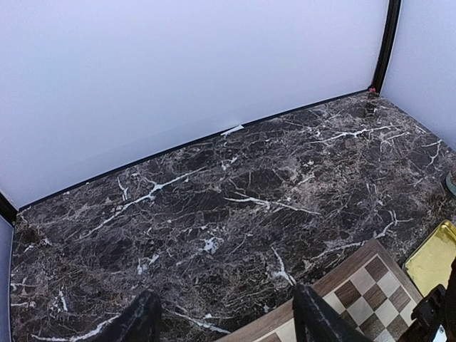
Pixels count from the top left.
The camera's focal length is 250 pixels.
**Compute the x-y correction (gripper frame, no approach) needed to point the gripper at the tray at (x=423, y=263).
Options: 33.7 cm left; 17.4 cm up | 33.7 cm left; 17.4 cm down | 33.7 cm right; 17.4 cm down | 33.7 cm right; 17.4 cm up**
33.7 cm right; 17.4 cm down

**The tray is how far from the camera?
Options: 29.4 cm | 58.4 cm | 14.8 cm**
29.4 cm

